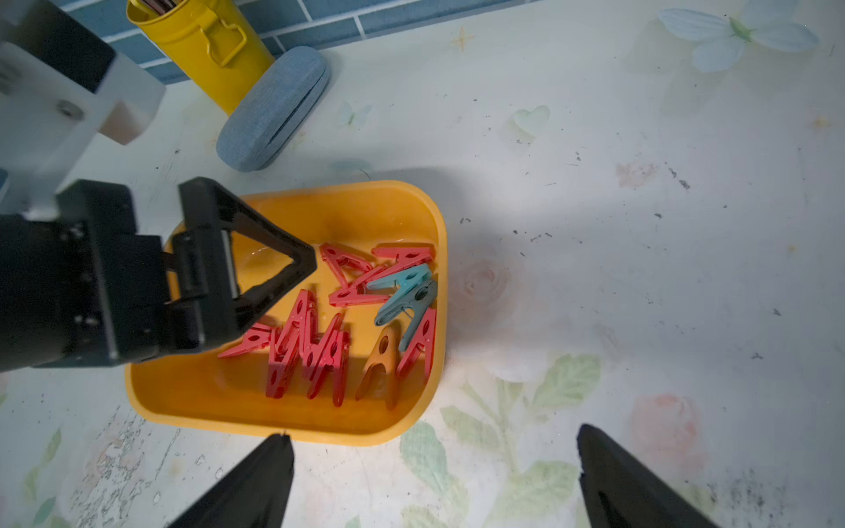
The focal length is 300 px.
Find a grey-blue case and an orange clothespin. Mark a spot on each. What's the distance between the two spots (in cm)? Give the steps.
Grey-blue case: pixel (262, 123), depth ≈ 32.7 cm
Orange clothespin: pixel (383, 358), depth ≈ 23.5 cm
Offset in the image plane ≈ 26.1 cm
Depth offset = 32.7 - 23.5 = 9.2 cm
Distance = sqrt(offset in the image plane^2 + depth offset^2) = sqrt(26.1^2 + 9.2^2) = 27.7 cm
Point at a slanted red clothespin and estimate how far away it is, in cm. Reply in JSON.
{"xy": [424, 336], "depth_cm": 23.3}
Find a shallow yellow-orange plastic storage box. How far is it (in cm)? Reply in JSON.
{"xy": [200, 391], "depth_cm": 25.1}
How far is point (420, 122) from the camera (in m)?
0.321
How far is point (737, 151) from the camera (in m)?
0.237
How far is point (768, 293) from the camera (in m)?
0.203
